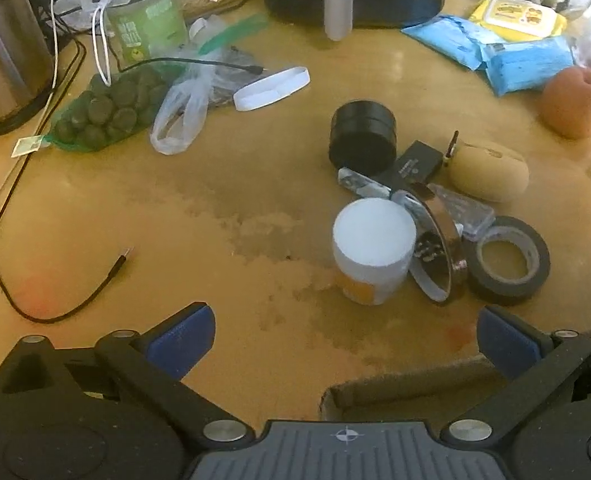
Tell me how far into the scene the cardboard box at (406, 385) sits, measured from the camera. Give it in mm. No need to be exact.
206

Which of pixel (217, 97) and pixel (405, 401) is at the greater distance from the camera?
pixel (217, 97)

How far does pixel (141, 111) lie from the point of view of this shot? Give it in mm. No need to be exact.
421

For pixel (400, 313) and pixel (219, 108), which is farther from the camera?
pixel (219, 108)

